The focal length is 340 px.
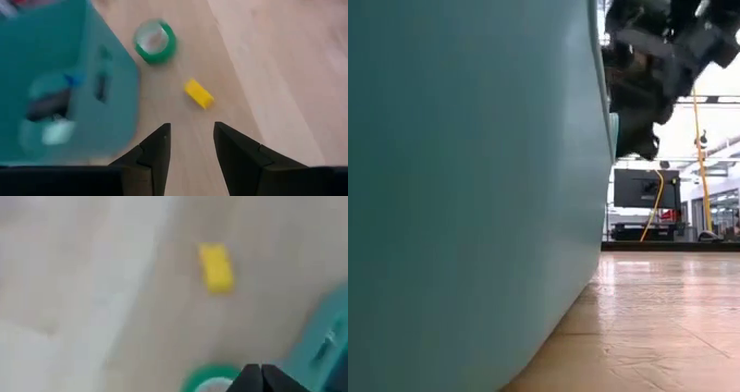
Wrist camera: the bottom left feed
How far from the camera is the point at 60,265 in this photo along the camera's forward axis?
11.04 inches

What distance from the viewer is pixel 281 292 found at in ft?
0.92

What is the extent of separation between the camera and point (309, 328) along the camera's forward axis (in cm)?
27.0

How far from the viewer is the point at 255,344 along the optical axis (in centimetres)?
27.6

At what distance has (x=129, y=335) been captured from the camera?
275 millimetres

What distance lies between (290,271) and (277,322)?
46 mm

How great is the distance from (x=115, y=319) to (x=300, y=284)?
15.7 cm

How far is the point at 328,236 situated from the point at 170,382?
18.6cm

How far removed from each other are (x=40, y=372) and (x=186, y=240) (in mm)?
152

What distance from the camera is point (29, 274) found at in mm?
279

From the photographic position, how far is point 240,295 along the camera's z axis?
11.04 inches

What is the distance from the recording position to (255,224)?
28.8 centimetres

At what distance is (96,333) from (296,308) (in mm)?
165

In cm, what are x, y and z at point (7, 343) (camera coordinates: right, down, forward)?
(-12.3, 3.8, 27.3)

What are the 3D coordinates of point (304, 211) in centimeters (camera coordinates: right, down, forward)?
(11.5, -7.3, 29.0)

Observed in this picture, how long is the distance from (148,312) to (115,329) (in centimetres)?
2.9

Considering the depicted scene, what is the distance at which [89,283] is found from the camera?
0.917 ft

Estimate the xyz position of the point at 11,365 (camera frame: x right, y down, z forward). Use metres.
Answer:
(-0.120, 0.054, 0.271)
